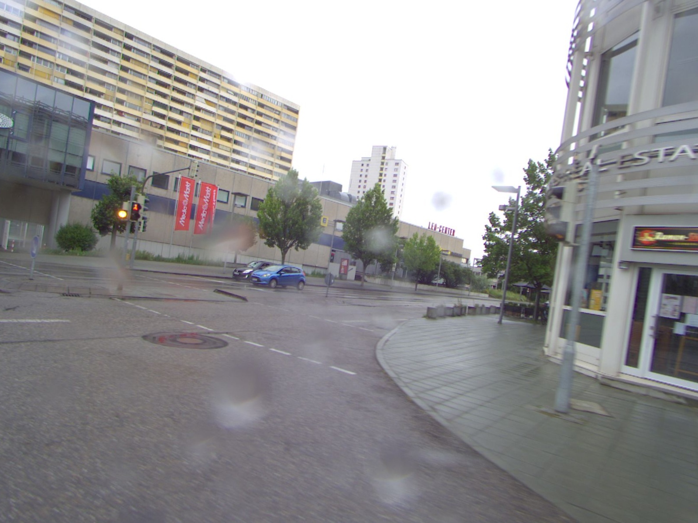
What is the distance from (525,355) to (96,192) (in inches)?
1682

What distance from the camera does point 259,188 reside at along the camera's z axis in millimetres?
53500

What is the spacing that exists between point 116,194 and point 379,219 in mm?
25495

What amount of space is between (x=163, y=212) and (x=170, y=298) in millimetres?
35930

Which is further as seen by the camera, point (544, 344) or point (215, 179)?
point (215, 179)

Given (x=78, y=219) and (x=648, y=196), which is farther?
(x=78, y=219)

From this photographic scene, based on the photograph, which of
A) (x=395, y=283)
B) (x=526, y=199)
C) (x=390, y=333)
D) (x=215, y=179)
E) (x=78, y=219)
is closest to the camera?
(x=390, y=333)

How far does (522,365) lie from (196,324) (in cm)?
720

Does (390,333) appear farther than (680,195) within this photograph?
Yes

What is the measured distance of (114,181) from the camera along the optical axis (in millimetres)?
36928

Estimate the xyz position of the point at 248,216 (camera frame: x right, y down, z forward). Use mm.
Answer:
(-11238, -4732, 47338)

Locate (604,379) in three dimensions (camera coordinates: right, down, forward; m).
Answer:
(4.95, 2.21, 8.48)

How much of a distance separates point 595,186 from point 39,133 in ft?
144

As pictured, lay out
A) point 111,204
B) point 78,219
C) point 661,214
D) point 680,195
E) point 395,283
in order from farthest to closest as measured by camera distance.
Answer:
point 395,283
point 78,219
point 111,204
point 661,214
point 680,195

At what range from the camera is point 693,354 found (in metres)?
9.47

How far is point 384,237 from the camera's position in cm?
4587

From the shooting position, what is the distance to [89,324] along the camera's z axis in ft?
25.0

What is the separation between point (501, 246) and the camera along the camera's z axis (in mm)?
24971

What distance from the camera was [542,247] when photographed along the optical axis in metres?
25.1

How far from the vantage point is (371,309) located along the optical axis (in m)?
20.3

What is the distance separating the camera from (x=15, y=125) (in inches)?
1208

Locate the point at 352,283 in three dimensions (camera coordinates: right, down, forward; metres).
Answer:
(0.38, 2.45, 50.15)

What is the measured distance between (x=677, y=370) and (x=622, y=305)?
2.36m
